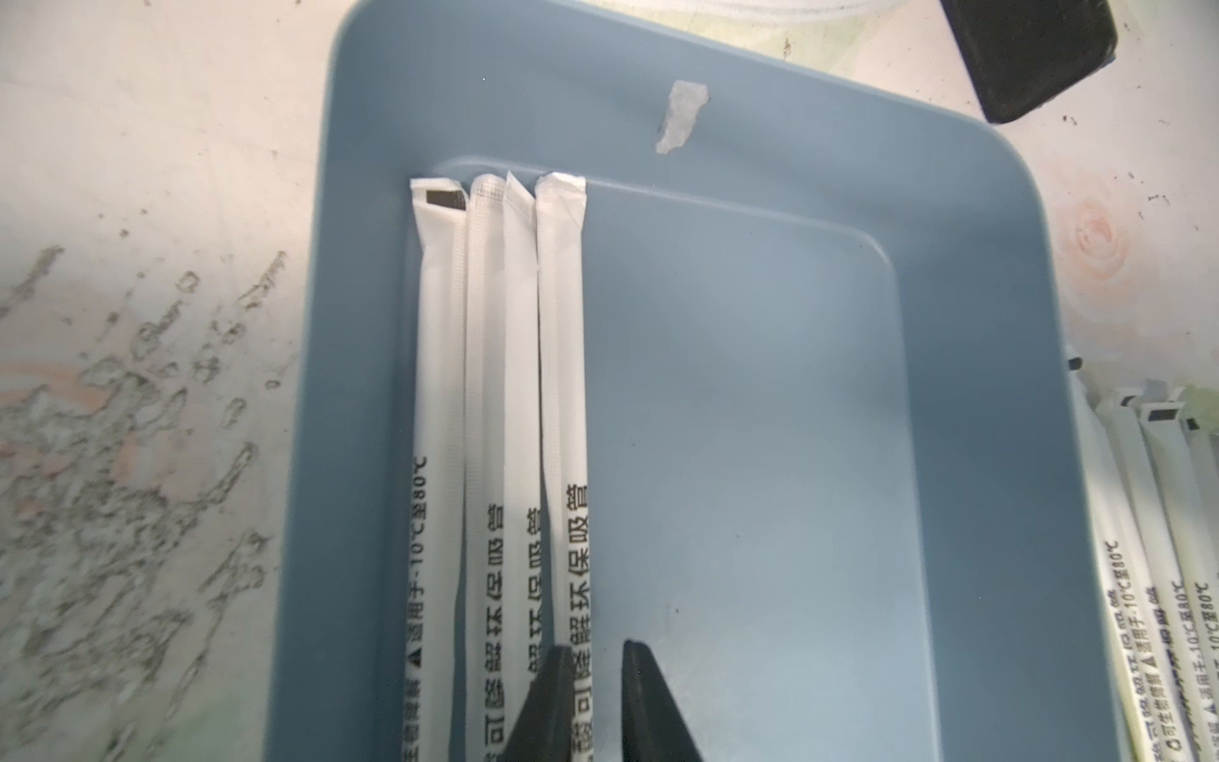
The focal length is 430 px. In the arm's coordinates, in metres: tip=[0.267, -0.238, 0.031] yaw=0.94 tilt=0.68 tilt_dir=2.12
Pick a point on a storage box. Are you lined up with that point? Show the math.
Storage box: at (977, 342)
Spot straight below the gripper: (581, 631)
Offset right in the picture: about 0.124 m
Offset up in the picture: about 0.074 m
Picture right, in the arm's axes = (cos(yaw), sin(yaw)) = (cos(0.94), sin(0.94)) = (0.590, 0.808)
Picture up, in the arm's axes = (-sin(yaw), cos(yaw)) = (-0.808, 0.590)
Move = offset right * picture right + offset up * picture up = 0.124 * (0.590, 0.808) + 0.074 * (-0.808, 0.590) = (0.013, 0.144) m
Target = tip + move = (0.267, -0.238) + (0.013, 0.144) = (0.280, -0.094) m
Length of the move = sqrt(0.013^2 + 0.144^2) = 0.145 m
Lined up (within 0.02 m)? 0.145 >= 0.02, so no
